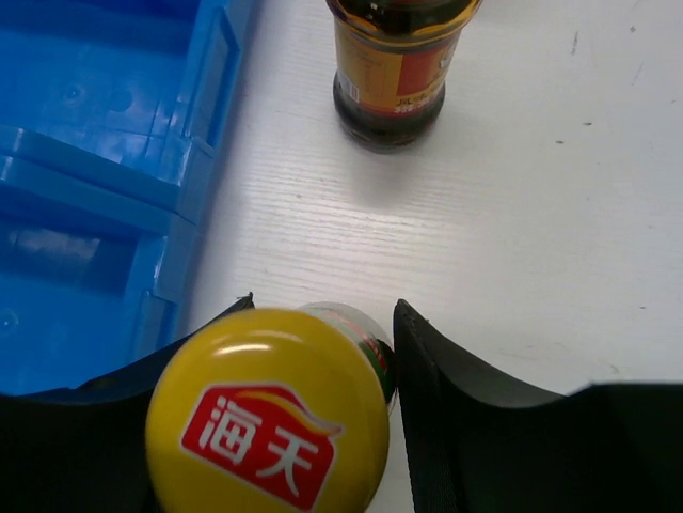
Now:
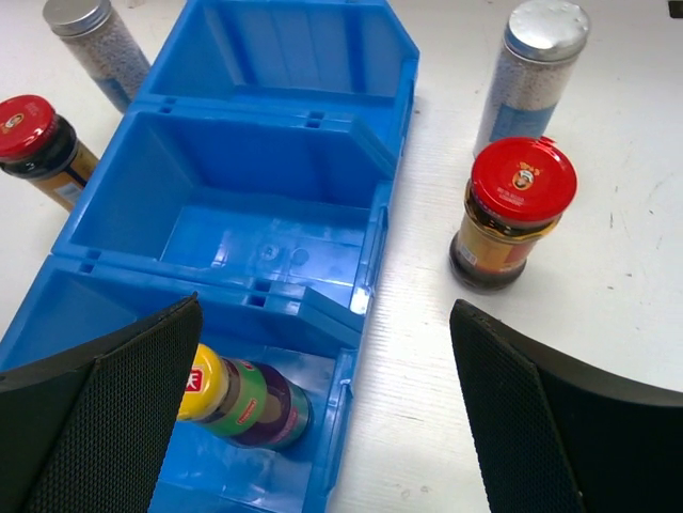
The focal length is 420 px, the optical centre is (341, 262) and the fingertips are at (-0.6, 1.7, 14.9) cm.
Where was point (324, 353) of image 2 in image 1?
[124, 237]
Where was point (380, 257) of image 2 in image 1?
[231, 98]
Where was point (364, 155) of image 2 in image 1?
out of view
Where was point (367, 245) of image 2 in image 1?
[188, 70]
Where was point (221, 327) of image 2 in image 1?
out of view
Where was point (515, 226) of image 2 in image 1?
[399, 8]
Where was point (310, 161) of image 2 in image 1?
out of view
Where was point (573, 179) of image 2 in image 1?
out of view
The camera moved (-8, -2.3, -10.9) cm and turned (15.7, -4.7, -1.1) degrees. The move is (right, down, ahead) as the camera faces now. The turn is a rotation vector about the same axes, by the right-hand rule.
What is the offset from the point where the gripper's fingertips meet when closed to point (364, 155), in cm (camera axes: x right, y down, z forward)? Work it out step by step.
Same point in image 1: out of view, so can't triangulate
Depth by eye ≈ 34.8 cm
Right of the camera = (x - centre x) × depth / focal length = (364 - 341) × 34.8 / 420 = 1.9 cm
Down from the camera = (y - centre y) × depth / focal length = (155 - 262) × 34.8 / 420 = -8.9 cm
Offset = (right, down, depth) - fingertips = (1.9, -8.9, 34.8) - (-0.6, 1.7, 14.9) = (2.5, -10.6, 19.9) cm
Would the fingertips close on that exact spot? no
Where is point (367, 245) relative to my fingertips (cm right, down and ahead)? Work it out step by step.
Same point in image 1: (188, 70)
Lens distortion: small
With the camera's turn undone = (188, 70) rotated by (-15.7, 4.7, 1.1) degrees = (239, 197)
Disparity in x = 239 - 367 = -128 px
Pixels from centre = 239 - 341 = -102 px
Depth = (focal length × move right - pixels from centre × move ahead) / disparity = (420 × (-8) - (-102) × (-10.9)) / (-128) = (-3360 - 1111.8) / (-128) = -4471.8 / (-128) = 34.9 cm
Right of the camera = (x - centre x) × depth / focal length = (367 - 341) × 34.9 / 420 = 2.2 cm
Down from the camera = (y - centre y) × depth / focal length = (245 - 262) × 34.9 / 420 = -1.4 cm
Offset = (right, down, depth) - fingertips = (2.2, -1.4, 34.9) - (-0.6, 1.7, 14.9) = (2.8, -3.1, 20.0) cm
Would the fingertips close on that exact spot? no
